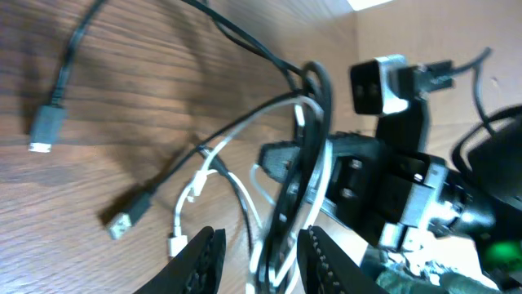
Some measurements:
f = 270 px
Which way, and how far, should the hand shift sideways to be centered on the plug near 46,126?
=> Something like 11.5 cm to the left.
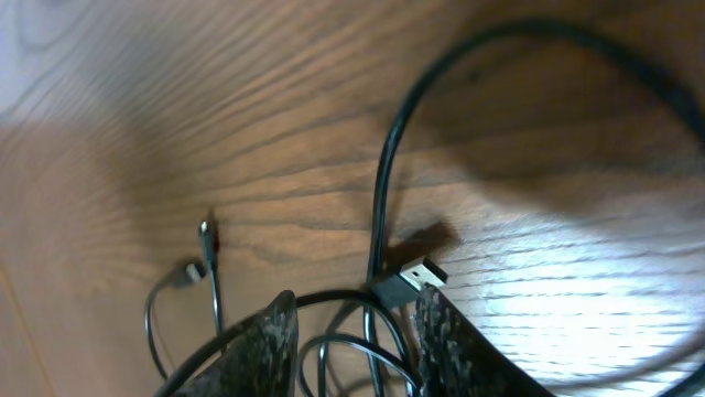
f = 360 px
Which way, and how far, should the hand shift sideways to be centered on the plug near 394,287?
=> Something like 1.7 cm to the right.
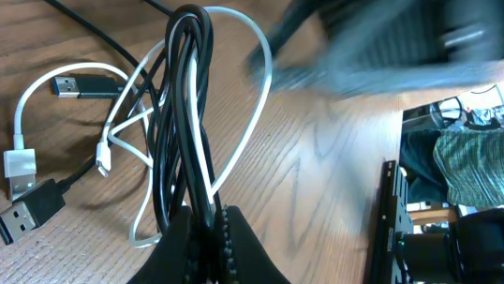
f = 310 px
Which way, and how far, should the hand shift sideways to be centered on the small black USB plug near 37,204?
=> Something like 8.6 cm to the left.
